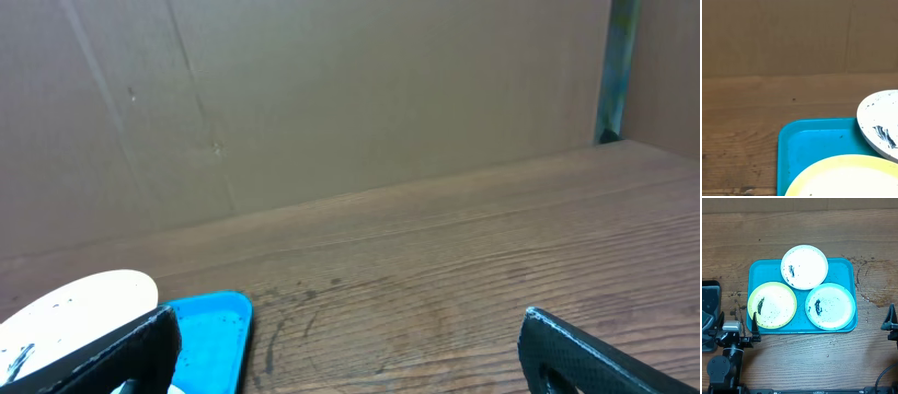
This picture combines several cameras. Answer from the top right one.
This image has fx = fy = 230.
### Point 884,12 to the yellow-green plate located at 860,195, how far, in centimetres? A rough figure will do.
It comes to 47 centimetres.

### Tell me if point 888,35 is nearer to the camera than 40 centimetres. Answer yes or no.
No.

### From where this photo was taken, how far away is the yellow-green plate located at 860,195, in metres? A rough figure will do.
Its depth is about 0.28 metres.

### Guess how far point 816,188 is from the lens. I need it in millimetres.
Approximately 281 millimetres.

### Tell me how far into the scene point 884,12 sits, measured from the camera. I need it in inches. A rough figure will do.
23 inches, roughly.

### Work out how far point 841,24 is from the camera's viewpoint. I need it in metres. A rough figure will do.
It's about 0.58 metres away.

